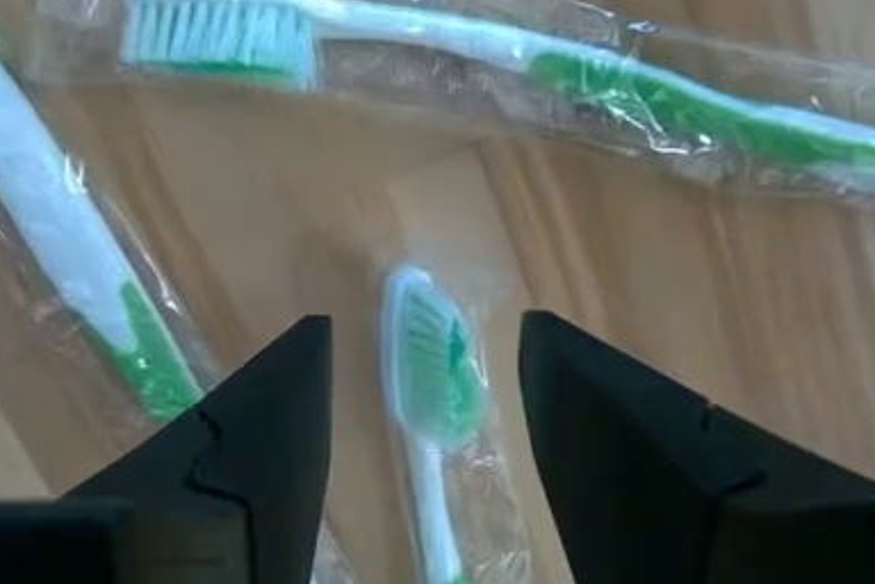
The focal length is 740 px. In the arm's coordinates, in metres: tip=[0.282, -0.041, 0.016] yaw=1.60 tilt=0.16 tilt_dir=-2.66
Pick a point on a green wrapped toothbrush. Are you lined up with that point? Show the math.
Green wrapped toothbrush: pixel (427, 400)
Spot straight below the gripper: (436, 292)
Gap right in the picture ~ -0.002 m
Gap up in the picture ~ -0.021 m
Picture right, in the arm's axes = (cos(yaw), sin(yaw)) = (cos(1.60), sin(1.60)) = (-0.029, 1.000)
Picture up, in the arm's axes = (-sin(yaw), cos(yaw)) = (-1.000, -0.029)
Move = gap right * picture right + gap up * picture up = -0.002 * (-0.029, 1.000) + (-0.021) * (-1.000, -0.029) = (0.021, -0.001) m
Target = tip + move = (0.282, -0.041) + (0.021, -0.001) = (0.303, -0.042) m
Length of the move = sqrt(0.021**2 + (-0.001)**2) = 0.021 m
Lined up (within 0.02 m)? 0.021 >= 0.02, so no
